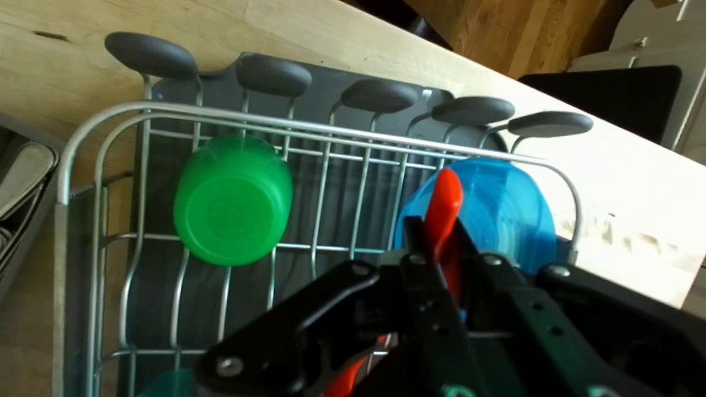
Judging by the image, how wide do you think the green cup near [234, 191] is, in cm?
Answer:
6
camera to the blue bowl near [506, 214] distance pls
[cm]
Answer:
33
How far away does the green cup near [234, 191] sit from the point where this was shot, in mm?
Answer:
209
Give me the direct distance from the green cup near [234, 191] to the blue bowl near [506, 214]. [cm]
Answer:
22
